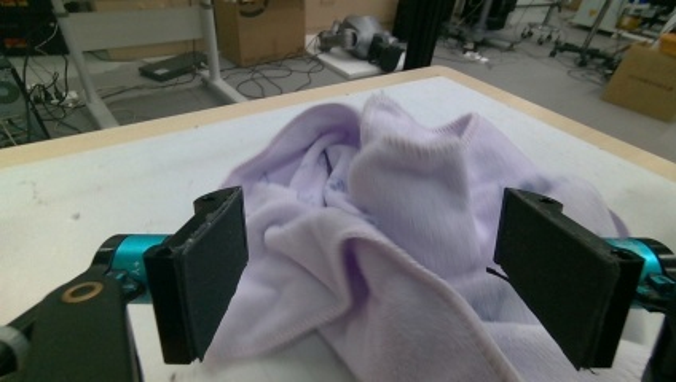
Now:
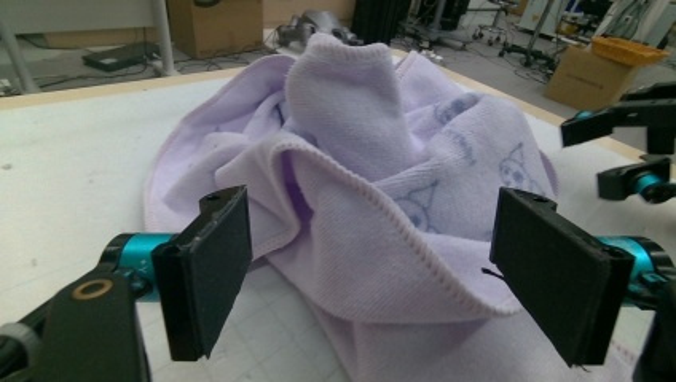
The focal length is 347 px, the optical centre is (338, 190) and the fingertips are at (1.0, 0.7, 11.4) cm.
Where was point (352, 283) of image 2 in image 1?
out of view
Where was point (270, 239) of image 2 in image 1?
[319, 311]
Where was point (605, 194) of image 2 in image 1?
out of view
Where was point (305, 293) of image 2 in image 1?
[355, 374]
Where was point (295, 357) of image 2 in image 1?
out of view
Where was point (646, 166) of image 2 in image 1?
out of view
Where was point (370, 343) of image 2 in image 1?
out of view
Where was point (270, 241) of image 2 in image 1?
[319, 312]
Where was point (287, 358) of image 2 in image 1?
out of view
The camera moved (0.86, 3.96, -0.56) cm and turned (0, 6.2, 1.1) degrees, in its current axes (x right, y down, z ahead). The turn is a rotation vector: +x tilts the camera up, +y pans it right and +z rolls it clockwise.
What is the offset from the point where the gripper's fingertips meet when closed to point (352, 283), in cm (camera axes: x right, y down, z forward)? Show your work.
Same point in image 1: out of view, so can't triangulate
Depth by eye: about 12.6 cm
Right of the camera = (x - centre x) * depth / focal length = (352 - 338) * 12.6 / 347 = 0.5 cm
Down from the camera = (y - centre y) * depth / focal length = (283 - 190) * 12.6 / 347 = 3.4 cm
Offset = (right, down, depth) - fingertips = (0.5, 3.4, 12.6) - (1.0, 0.7, 11.4) = (-0.5, 2.7, 1.2) cm
If I closed now, would that point be between the fingertips? no
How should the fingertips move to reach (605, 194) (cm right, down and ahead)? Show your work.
Same point in image 1: out of view, so can't triangulate
Depth by eye: about 23.9 cm
Right of the camera: about 18.6 cm
Down from the camera: about 0.3 cm
Offset = (right, down, depth) - fingertips = (18.6, 0.3, 23.9) - (1.0, 0.7, 11.4) = (17.6, -0.4, 12.5) cm
If I closed now, would that point be between the fingertips? no
